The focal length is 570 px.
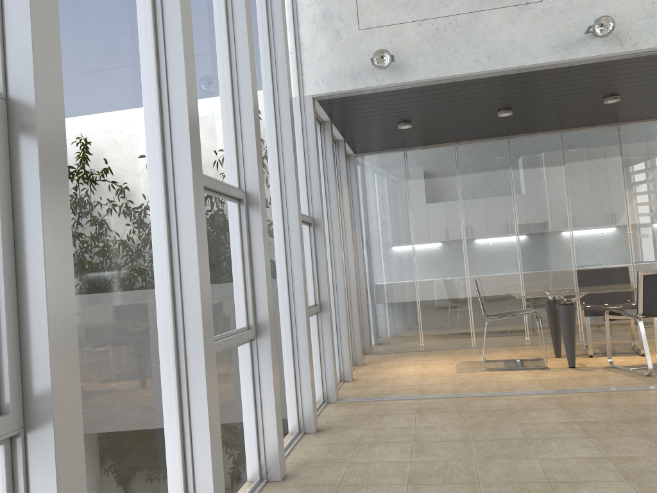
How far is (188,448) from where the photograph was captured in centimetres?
224

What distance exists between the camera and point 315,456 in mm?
3505

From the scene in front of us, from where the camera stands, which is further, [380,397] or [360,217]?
[360,217]

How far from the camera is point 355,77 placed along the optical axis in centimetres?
497

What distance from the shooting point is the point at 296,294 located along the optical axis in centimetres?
407

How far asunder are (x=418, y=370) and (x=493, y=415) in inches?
81.6

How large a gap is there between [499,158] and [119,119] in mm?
6184

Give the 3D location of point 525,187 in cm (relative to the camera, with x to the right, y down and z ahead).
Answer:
(253, -75, 732)

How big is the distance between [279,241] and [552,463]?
2152 millimetres

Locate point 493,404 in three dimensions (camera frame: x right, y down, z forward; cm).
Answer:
(128, 123, 441)

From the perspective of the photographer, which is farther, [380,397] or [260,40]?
[380,397]

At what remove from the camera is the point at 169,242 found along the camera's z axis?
2.28 meters

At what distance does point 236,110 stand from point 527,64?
2.74 m

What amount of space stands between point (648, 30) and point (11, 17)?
15.5 feet

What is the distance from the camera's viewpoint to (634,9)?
4579 mm

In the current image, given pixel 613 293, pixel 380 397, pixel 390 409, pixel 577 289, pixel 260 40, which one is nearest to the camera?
pixel 260 40

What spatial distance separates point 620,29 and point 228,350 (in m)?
4.06

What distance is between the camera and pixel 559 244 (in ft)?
23.8

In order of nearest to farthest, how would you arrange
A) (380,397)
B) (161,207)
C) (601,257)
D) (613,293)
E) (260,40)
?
(161,207) < (260,40) < (380,397) < (613,293) < (601,257)

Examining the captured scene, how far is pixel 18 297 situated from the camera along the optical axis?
138 cm

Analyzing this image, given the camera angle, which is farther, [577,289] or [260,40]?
[577,289]

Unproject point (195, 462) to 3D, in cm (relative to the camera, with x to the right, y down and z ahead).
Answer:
(-53, 85, 225)

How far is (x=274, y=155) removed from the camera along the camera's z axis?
403cm
